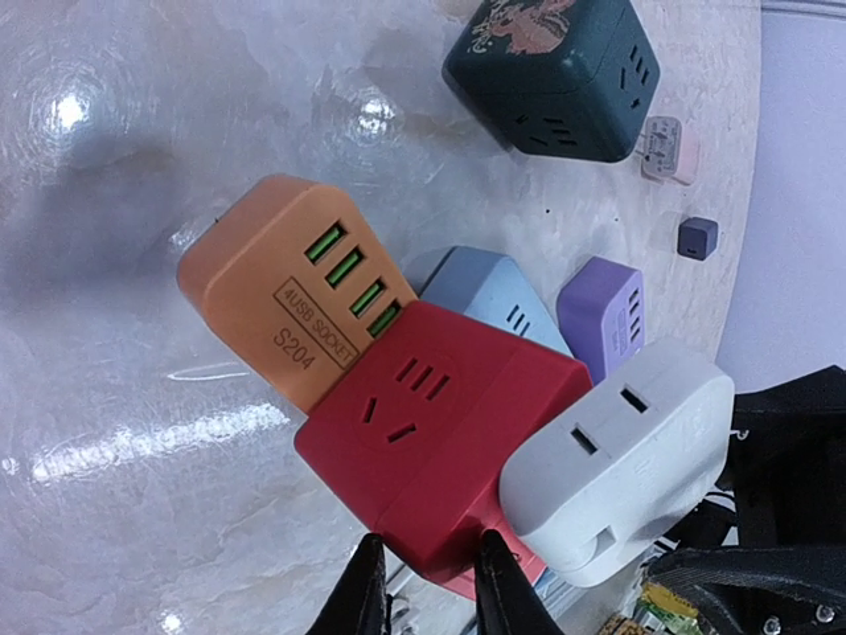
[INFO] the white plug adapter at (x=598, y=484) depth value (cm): 8
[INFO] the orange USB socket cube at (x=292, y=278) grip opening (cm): 5
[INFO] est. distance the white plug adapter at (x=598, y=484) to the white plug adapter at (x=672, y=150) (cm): 26
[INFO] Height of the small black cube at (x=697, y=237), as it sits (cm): 3
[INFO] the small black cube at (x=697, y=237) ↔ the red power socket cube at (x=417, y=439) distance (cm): 34
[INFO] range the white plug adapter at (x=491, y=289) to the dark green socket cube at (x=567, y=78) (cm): 8
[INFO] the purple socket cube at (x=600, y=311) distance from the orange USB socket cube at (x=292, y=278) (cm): 17
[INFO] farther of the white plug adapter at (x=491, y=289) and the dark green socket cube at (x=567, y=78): white plug adapter
